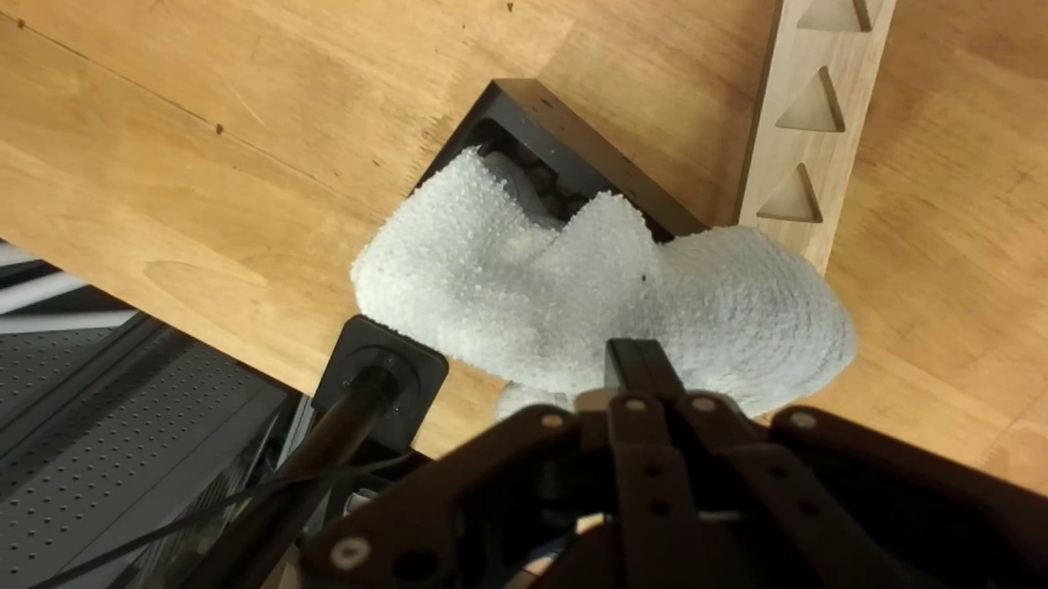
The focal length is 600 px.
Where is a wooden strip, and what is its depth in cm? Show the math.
Location: (831, 31)
Edges: (758, 110), (860, 136)
Size in the image = √((860 − 758)² + (136 − 110)²) = 105 px
True size ≈ 5.4 cm
Distance from the camera = focal length × true size / size in the image = 600 × 5.4 / 105 = 30.9 cm
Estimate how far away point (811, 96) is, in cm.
31.6
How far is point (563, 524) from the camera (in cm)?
12.3
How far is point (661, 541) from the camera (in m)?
0.080
